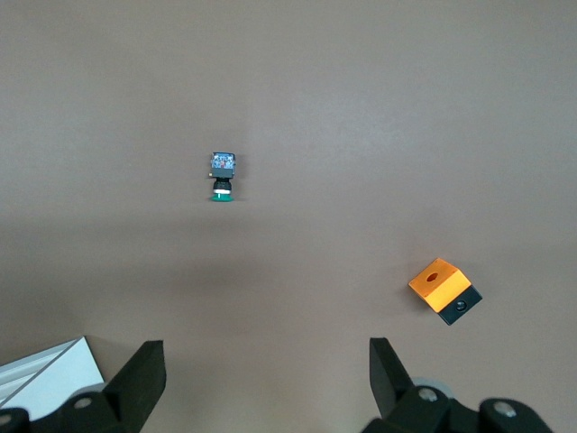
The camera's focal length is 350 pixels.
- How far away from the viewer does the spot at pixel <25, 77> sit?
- 0.565 meters
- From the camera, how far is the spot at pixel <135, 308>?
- 0.621 meters
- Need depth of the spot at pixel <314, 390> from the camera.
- 0.652 meters
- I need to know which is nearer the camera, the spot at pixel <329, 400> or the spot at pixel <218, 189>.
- the spot at pixel <218, 189>
